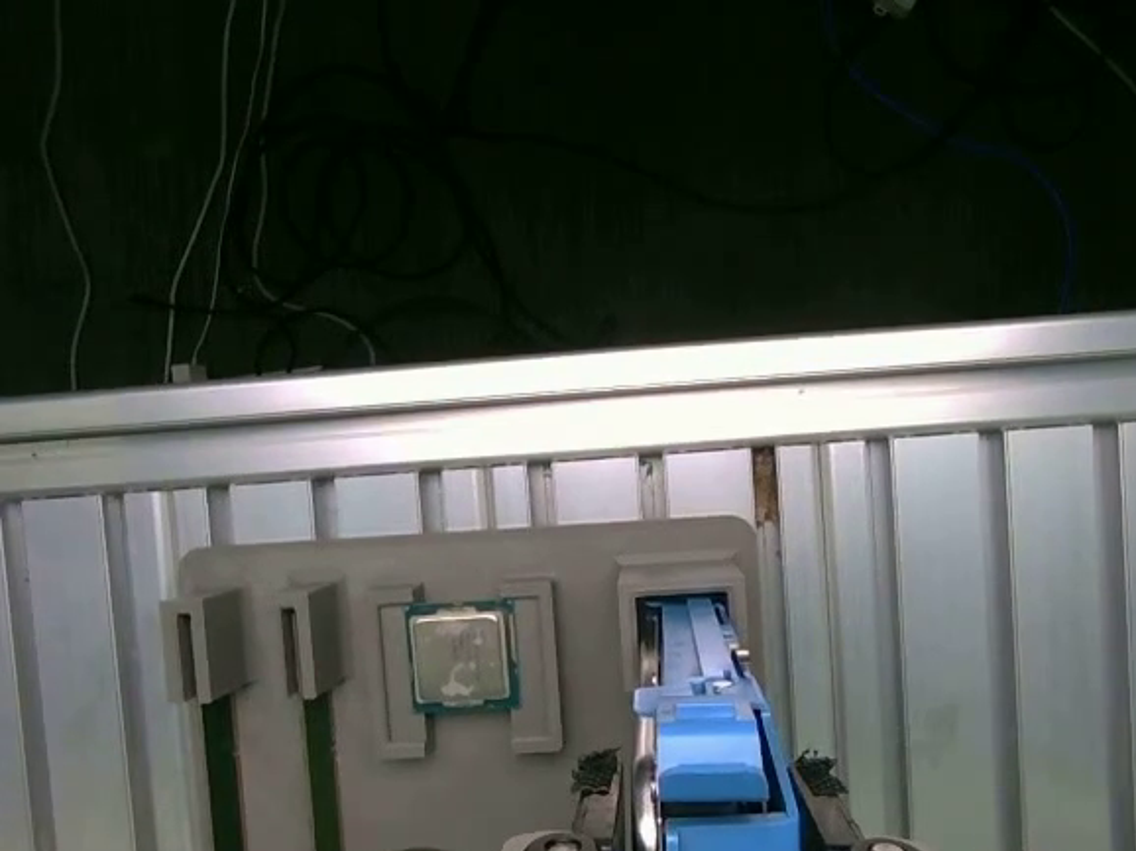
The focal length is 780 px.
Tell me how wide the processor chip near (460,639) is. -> approx. 34 mm
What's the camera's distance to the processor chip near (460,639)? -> approx. 261 mm
